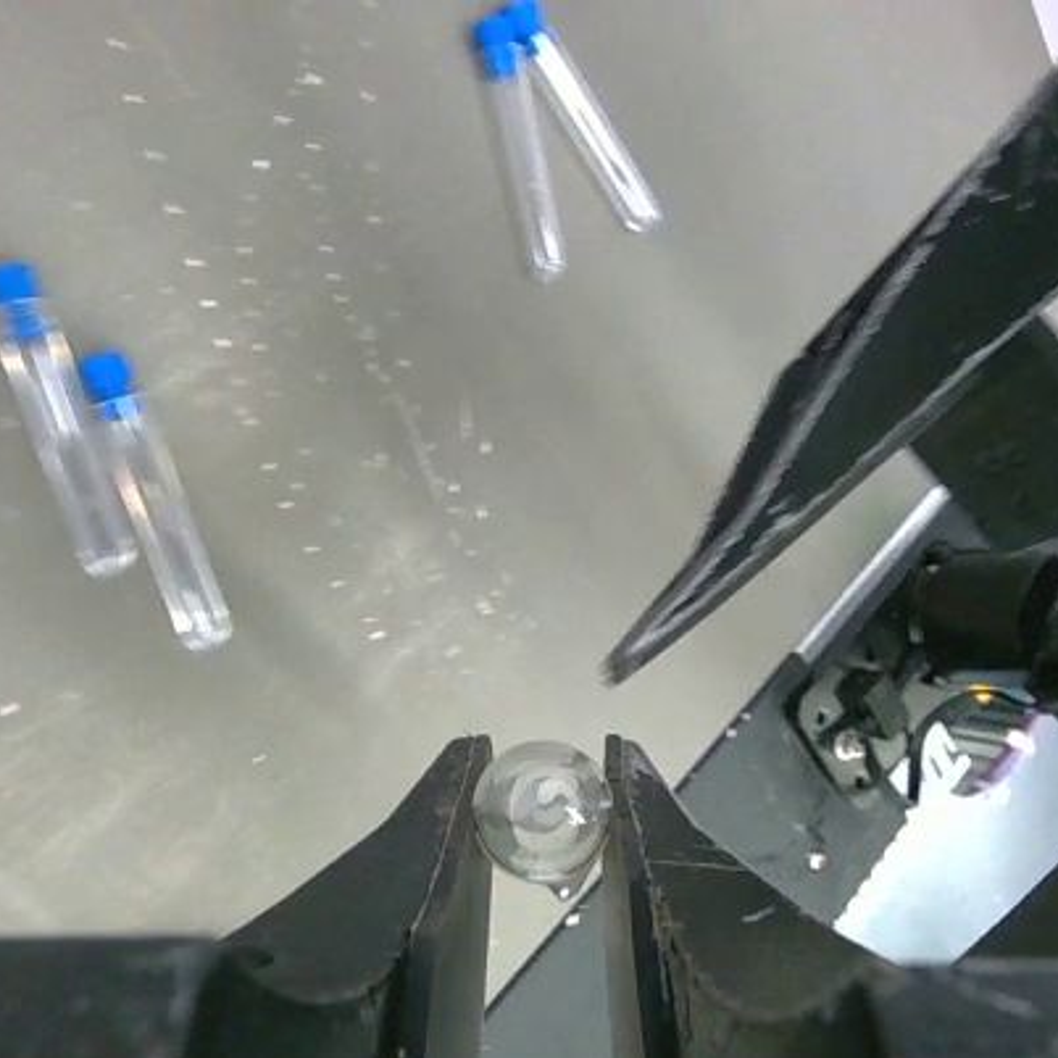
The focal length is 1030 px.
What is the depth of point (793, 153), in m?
0.425
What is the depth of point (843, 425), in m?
0.158
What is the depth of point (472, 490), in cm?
35.6
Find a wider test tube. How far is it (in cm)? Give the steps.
Location: (143, 467)
Edges: (98, 353), (211, 645)
Apparent size = sqrt((211 - 98)^2 + (645 - 353)^2) = 313 px
True size ≈ 8.9 cm
Depth = focal length * true size / apparent size = 1030 * 8.9 / 313 = 29.3 cm
